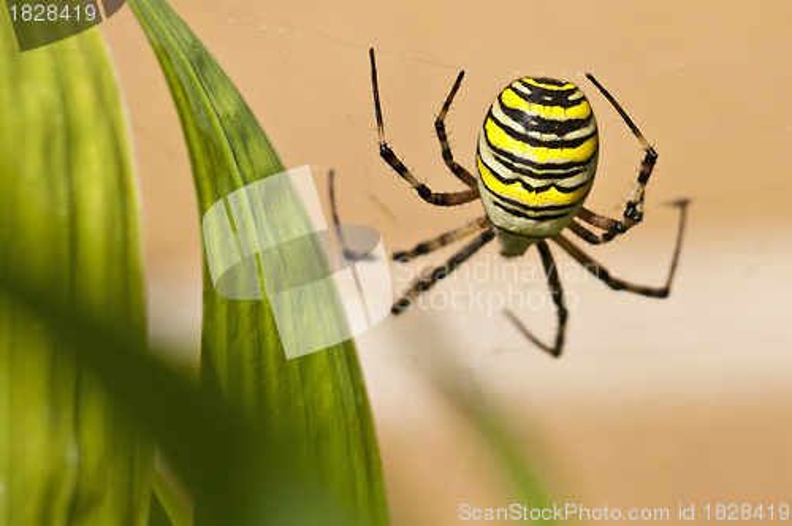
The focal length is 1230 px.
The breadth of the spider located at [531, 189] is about twenty-three millimetres.
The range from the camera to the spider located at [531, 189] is eighty-seven millimetres.
